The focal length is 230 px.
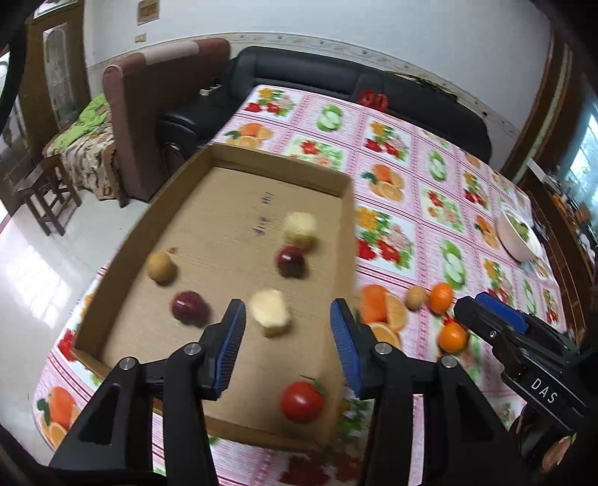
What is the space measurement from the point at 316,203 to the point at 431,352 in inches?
9.08

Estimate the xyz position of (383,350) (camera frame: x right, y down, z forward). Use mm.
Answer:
(35, 39, 73)

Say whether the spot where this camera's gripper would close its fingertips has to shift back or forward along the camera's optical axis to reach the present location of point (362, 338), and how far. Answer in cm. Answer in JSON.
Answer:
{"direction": "back", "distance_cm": 4.6}

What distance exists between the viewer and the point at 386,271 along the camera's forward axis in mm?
252

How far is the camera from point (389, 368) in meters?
0.064

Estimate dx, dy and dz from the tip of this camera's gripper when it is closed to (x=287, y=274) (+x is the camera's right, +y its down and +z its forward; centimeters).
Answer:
(0.1, -0.6, 9.5)

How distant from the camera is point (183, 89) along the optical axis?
3.427 ft

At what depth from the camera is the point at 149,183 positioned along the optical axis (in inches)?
47.58

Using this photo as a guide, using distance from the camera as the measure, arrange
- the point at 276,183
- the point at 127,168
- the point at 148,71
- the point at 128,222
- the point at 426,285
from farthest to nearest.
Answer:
the point at 128,222 → the point at 127,168 → the point at 148,71 → the point at 276,183 → the point at 426,285

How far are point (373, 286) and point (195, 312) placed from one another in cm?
18.1

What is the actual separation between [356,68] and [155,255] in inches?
59.56

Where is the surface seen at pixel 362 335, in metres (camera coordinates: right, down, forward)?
(0.031, 0.037, 0.086)

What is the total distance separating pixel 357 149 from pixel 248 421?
1.401ft

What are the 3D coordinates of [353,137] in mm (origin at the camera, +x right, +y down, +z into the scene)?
(124, -206, 393)

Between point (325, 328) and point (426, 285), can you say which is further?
point (426, 285)

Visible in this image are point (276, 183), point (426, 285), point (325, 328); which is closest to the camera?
point (325, 328)

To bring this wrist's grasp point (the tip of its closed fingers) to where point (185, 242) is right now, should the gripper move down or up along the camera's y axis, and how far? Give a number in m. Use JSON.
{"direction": "up", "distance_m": 0.038}

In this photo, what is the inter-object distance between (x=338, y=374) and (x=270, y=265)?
0.123m

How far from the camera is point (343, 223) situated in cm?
26.8

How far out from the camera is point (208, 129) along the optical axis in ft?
3.424

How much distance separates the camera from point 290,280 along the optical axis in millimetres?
222

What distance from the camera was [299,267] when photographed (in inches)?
8.58

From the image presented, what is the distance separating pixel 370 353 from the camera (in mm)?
75

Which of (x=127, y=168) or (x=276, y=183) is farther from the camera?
(x=127, y=168)

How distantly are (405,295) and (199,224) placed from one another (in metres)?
0.242

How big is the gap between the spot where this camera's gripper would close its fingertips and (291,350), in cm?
7.4

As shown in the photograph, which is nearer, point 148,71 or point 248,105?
point 248,105
